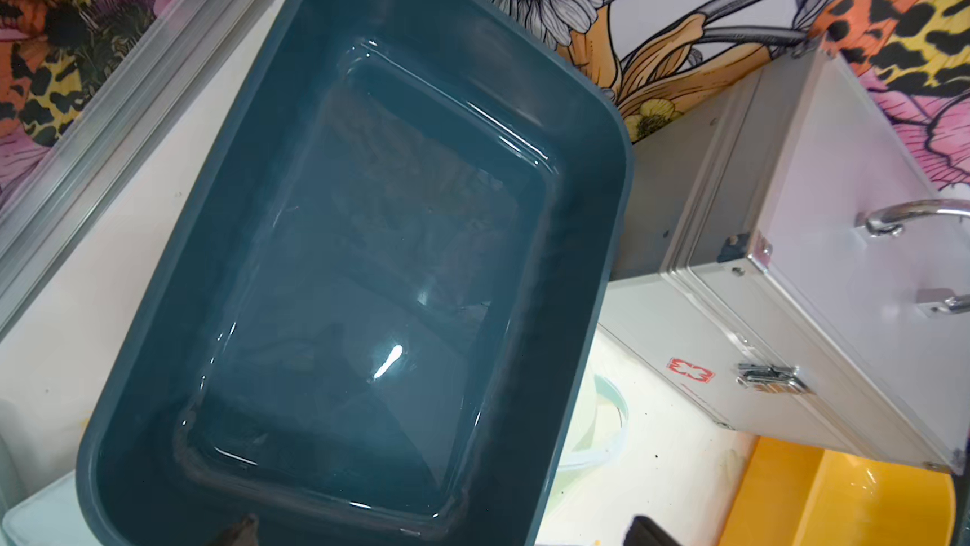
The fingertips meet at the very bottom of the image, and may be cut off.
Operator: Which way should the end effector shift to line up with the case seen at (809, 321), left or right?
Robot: Right
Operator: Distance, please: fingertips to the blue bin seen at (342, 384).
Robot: ~19.4 cm
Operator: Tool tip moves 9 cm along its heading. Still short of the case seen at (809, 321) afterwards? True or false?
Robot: True
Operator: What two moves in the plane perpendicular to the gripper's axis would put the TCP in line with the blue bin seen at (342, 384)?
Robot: 7.4 cm to the left / 7.1 cm down
